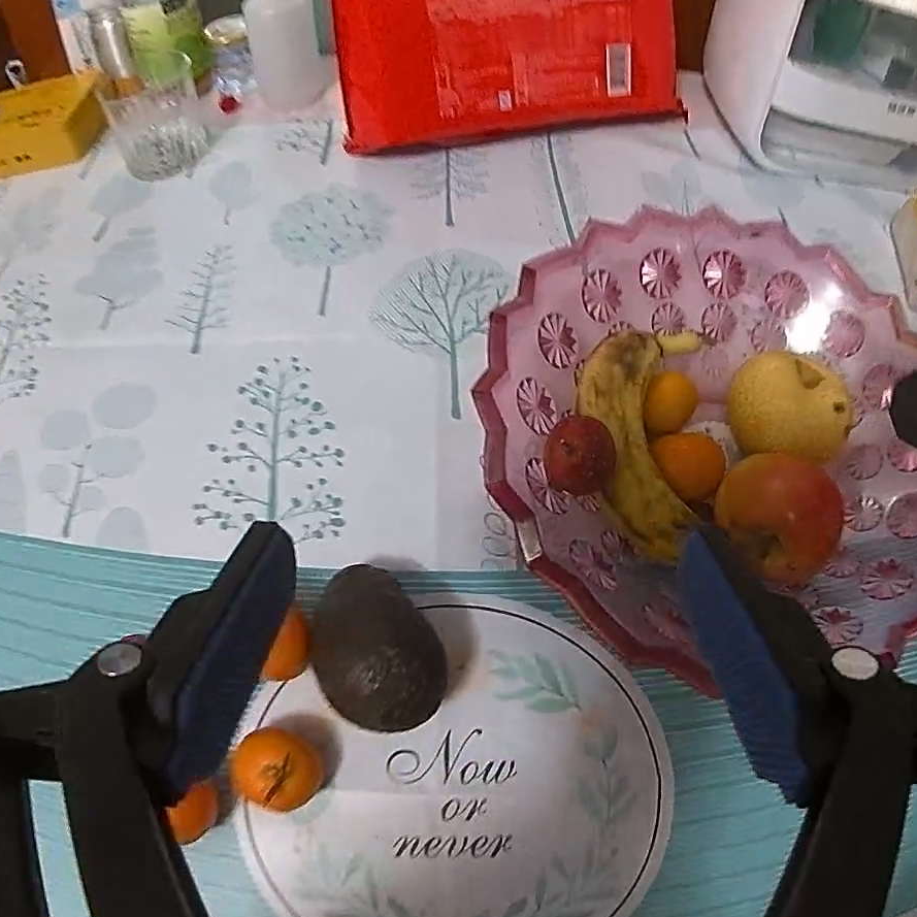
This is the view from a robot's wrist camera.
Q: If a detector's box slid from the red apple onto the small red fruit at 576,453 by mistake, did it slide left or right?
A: left
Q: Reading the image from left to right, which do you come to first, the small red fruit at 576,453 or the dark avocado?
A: the dark avocado
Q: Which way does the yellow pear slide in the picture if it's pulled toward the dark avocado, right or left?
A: left
